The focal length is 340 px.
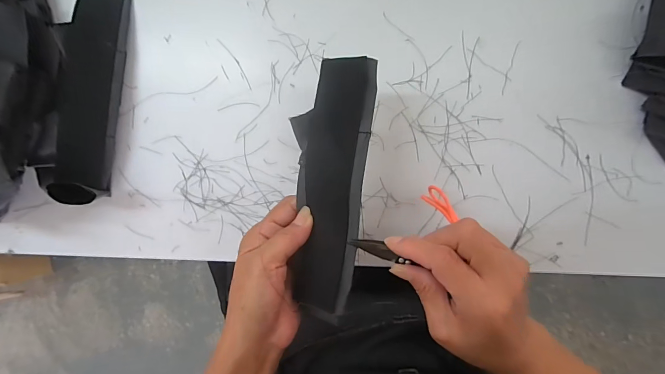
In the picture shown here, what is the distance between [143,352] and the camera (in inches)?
52.27

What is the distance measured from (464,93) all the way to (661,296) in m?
1.300

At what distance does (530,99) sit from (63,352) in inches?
72.27

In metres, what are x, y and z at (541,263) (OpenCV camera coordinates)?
(0.219, 0.080, 0.361)

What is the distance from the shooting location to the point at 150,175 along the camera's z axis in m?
0.353

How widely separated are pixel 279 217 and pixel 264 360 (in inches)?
4.04

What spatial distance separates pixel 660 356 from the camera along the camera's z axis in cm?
118.4

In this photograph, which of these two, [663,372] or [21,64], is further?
[663,372]

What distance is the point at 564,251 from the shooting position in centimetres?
35.7

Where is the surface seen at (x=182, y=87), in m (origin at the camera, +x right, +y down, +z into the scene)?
(-0.147, -0.097, 0.338)

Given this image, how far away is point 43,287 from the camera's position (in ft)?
4.130

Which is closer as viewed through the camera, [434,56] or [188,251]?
[434,56]

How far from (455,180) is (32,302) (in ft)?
5.343

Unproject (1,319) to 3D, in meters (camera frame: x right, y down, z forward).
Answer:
(-1.308, 0.523, 1.362)

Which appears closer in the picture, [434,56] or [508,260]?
[508,260]

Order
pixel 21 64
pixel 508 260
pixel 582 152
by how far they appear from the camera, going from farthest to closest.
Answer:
pixel 582 152
pixel 21 64
pixel 508 260

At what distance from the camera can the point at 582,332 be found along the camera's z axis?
3.882 feet

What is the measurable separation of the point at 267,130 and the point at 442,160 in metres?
0.176

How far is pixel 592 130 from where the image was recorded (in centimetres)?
33.4

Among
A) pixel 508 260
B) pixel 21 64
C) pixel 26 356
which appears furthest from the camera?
pixel 26 356

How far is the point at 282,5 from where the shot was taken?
1.065 feet

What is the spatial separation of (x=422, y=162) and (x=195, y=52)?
9.69 inches

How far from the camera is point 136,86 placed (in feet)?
1.106
